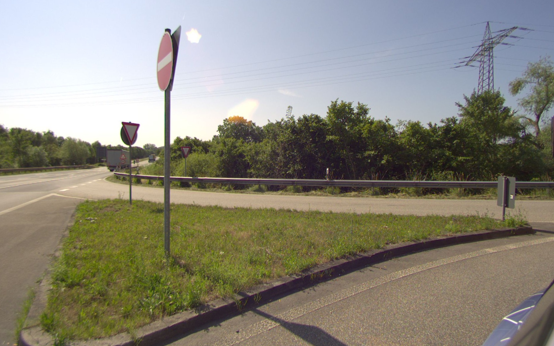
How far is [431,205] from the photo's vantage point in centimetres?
1171

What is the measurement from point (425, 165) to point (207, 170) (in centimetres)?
2062

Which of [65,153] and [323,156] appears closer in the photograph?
[323,156]

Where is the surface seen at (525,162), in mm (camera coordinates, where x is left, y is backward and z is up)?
(-19143, -24911, 841)

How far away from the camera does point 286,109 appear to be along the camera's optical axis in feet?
71.5

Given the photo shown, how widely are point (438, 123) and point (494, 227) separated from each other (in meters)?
20.5

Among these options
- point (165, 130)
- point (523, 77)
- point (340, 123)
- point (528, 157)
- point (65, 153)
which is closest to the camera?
point (165, 130)

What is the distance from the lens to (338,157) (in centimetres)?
2428

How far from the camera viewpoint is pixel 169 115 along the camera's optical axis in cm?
416

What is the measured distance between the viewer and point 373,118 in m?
24.3

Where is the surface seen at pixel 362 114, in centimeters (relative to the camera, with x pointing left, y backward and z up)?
(-576, -2122, 382)

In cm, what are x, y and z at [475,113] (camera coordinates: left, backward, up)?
(-1662, -2678, 480)

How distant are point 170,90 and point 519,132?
32.0 m

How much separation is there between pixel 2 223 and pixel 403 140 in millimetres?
21893

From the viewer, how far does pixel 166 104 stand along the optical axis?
407cm

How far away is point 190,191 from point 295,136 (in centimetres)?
945

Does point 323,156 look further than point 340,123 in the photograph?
Yes

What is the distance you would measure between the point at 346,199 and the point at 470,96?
20073 millimetres

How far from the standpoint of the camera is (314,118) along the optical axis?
2258 centimetres

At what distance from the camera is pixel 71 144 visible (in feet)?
233

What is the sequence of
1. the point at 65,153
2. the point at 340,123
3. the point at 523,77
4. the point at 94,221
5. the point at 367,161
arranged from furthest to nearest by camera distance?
the point at 65,153, the point at 523,77, the point at 367,161, the point at 340,123, the point at 94,221

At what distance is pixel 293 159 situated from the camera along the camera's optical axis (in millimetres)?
23411

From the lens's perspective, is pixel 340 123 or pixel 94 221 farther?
pixel 340 123
